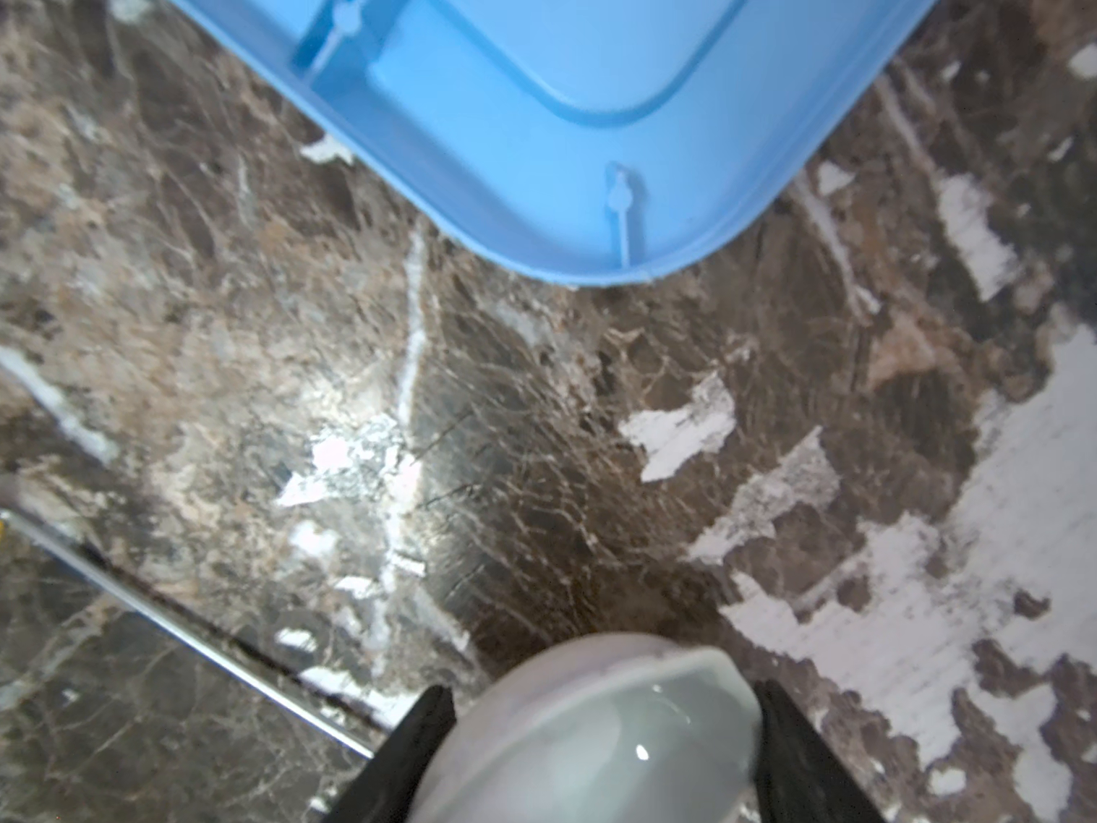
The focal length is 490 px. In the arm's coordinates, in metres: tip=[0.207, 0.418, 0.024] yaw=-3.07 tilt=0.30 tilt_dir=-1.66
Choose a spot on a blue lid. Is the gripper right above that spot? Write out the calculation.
Blue lid: pixel (592, 132)
Where the gripper would land: (586, 665)
Gap right in the picture ≈ 0.002 m
Gap up in the picture ≈ 0.100 m
Picture right, in the arm's axes = (cos(yaw), sin(yaw)) = (cos(-3.07), sin(-3.07)) = (-0.997, -0.072)
Picture up, in the arm's axes = (-sin(yaw), cos(yaw)) = (0.072, -0.997)
Move = gap right × picture right + gap up × picture up = 0.002 × (-0.997, -0.072) + 0.100 × (0.072, -0.997) = (0.005, -0.100) m
Goal = tip + move = (0.207, 0.418) + (0.005, -0.100) = (0.212, 0.318) m
Distance to move = √(0.005² + (-0.100)²) = 0.100 m
Lined up (within 0.02 m)? 0.100 ≥ 0.02, so no
